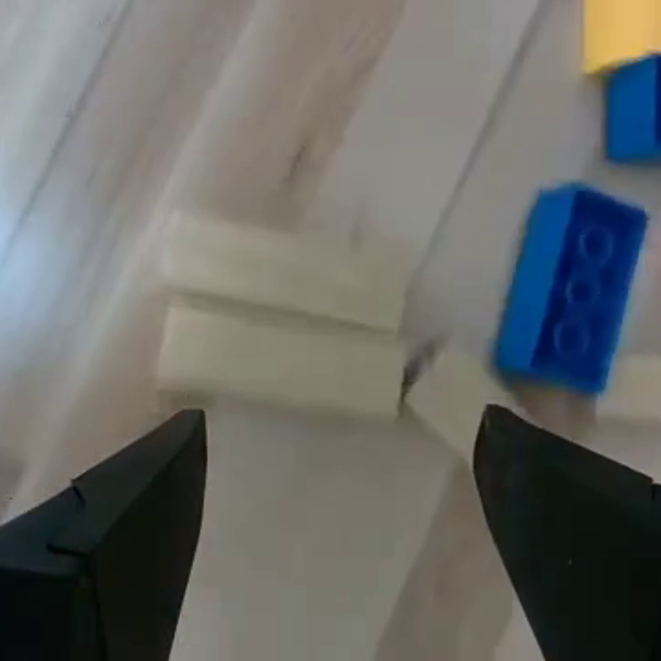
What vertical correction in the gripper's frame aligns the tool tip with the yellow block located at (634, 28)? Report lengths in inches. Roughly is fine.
The gripper's vertical error to the yellow block located at (634, 28), expressed in its own frame, is 3 inches up.
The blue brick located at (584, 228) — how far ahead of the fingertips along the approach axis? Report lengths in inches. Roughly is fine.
Along the tool axis, the blue brick located at (584, 228) sits beyond the tool tip by 4 inches.
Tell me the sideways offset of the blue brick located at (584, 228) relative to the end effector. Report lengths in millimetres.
The horizontal offset in the image from the tool tip to the blue brick located at (584, 228) is 89 millimetres right.
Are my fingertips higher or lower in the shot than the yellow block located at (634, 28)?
The fingertips are lower in the shot.
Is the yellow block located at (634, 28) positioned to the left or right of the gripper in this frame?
Horizontally, the yellow block located at (634, 28) is offset from the gripper to the right.
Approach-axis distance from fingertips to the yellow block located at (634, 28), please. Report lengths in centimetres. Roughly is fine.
Depth-wise, along the approach, the yellow block located at (634, 28) lies in front of the fingers by 13 centimetres.
